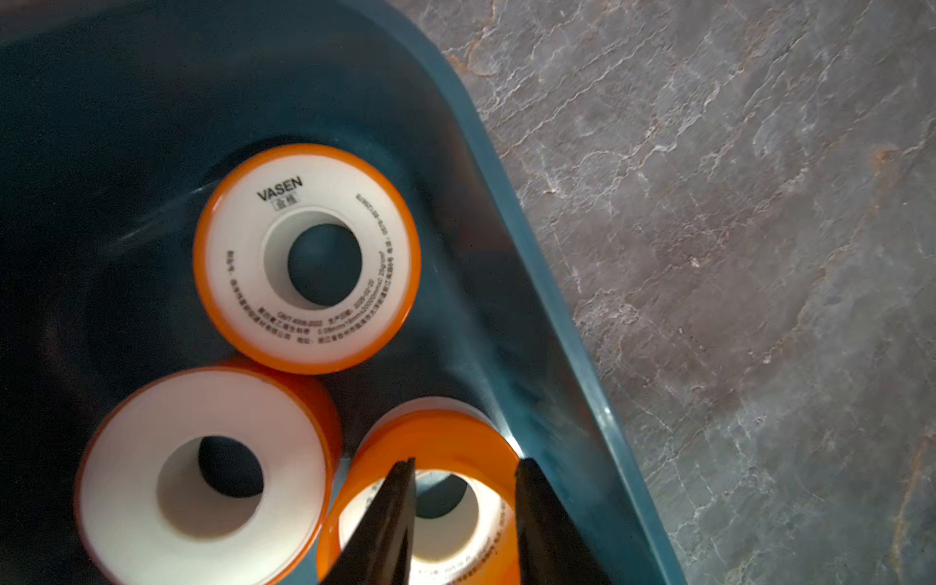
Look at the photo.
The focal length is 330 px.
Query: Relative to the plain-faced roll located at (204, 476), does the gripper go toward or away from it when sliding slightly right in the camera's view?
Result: away from
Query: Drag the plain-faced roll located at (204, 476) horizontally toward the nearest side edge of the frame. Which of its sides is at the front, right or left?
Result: left
